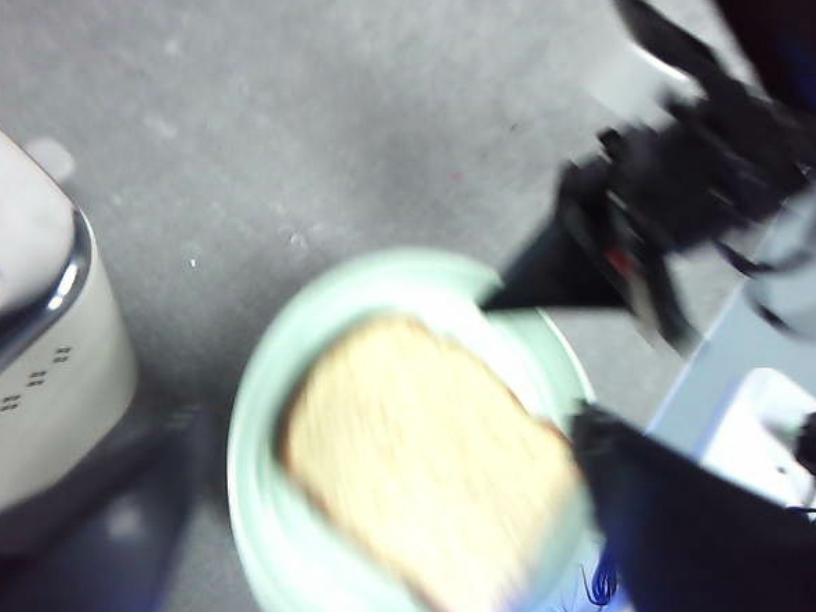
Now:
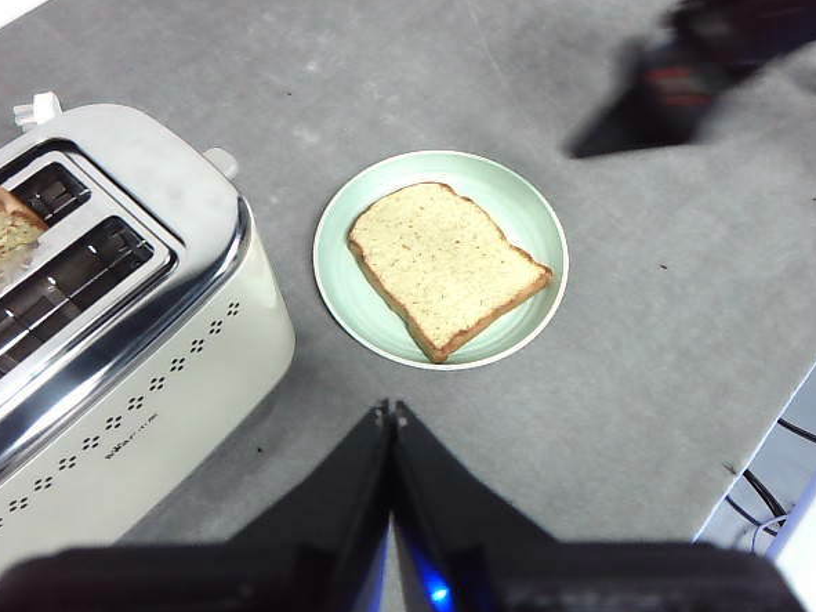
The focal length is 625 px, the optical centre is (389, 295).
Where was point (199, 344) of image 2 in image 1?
[13, 401]
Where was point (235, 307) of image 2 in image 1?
[64, 353]
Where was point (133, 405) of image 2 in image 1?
out of view
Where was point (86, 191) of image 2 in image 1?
out of view
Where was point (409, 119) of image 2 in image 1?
[283, 122]
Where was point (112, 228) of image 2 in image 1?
out of view
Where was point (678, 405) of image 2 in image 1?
hidden
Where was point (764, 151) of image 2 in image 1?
hidden
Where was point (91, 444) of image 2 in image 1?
out of view
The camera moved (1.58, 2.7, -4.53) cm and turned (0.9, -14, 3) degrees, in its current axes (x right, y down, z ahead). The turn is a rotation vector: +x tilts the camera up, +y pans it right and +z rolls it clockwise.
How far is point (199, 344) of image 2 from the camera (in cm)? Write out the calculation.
Match in image 1: (13, 401)
Lens distortion: small
Without the rotation = (13, 401) rotated by (-0.9, 14, -3) degrees = (202, 414)
Shift in y = 414 - 344 = 70 px
Pixels from centre = 414 - 295 = 119 px
Depth = (focal length · move down - pixels from centre · move ahead) / shift = (625 · 2.7 - 119 · (-4.53)) / 70 = (1687.5 - (-539.07)) / 70 = 2226.57 / 70 = 31.8 cm
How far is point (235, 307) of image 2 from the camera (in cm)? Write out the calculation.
Match in image 1: (64, 353)
Lens distortion: small
Without the rotation = (64, 353) rotated by (-0.9, 14, -3) degrees = (242, 369)
Shift in y = 369 - 307 = 62 px
Pixels from centre = 369 - 295 = 74 px
Depth = (focal length · move down - pixels from centre · move ahead) / shift = (625 · 2.7 - 74 · (-4.53)) / 62 = (1687.5 - (-335.22)) / 62 = 2022.72 / 62 = 32.6 cm
